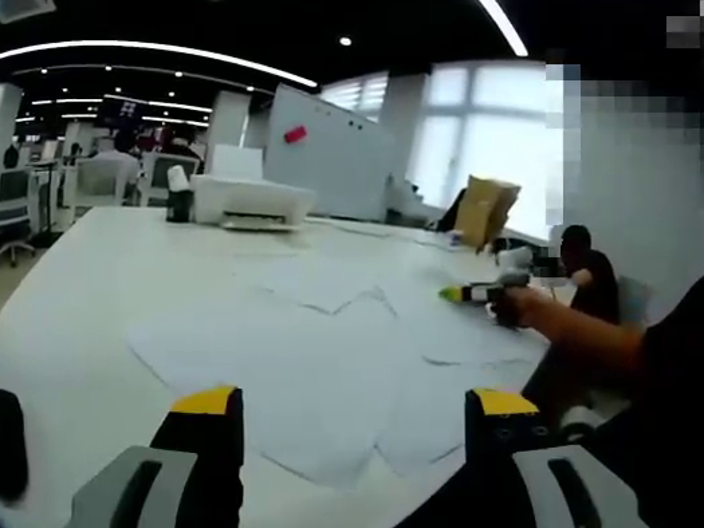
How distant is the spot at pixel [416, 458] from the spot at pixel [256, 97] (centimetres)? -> Approximately 640.8 cm.
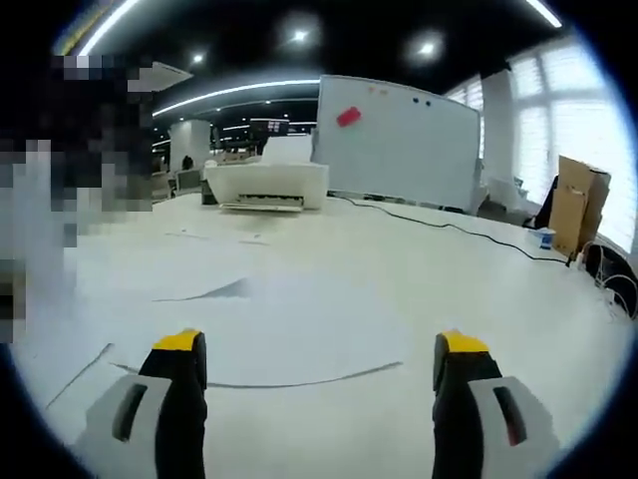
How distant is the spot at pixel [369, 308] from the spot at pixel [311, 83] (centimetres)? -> Approximately 433.6 cm.
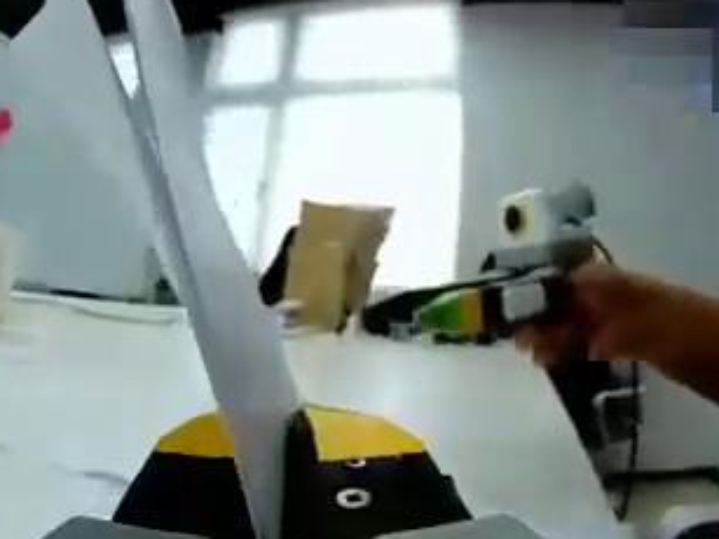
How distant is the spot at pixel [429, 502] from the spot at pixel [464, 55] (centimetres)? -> Approximately 289.7 cm.
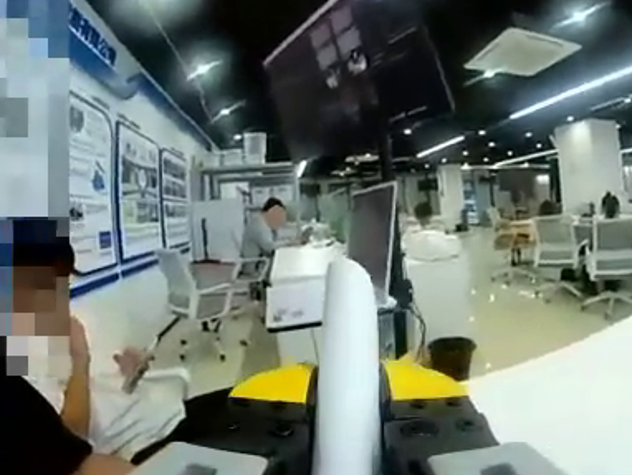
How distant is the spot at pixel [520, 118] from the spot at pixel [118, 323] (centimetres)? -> Approximately 561.3 cm.
